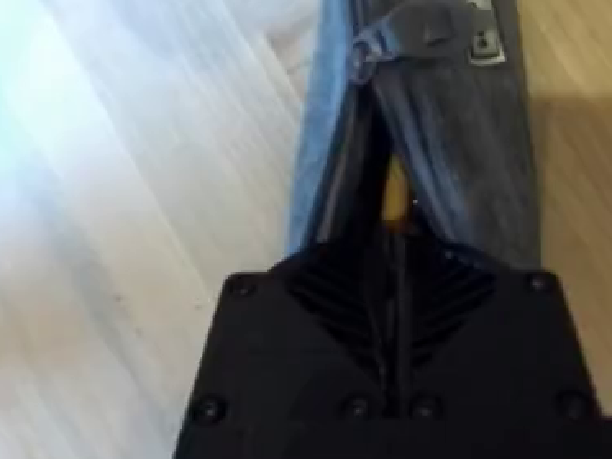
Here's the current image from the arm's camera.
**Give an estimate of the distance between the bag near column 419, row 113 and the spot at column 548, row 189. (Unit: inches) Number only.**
3.5

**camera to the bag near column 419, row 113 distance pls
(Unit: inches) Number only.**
7.6

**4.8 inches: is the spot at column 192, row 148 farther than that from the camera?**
yes

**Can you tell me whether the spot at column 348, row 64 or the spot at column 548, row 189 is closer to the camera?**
spot at column 348, row 64

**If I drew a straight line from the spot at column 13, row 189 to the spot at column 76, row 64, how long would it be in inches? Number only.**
3.0

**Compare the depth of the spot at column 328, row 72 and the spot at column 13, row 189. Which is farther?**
spot at column 13, row 189

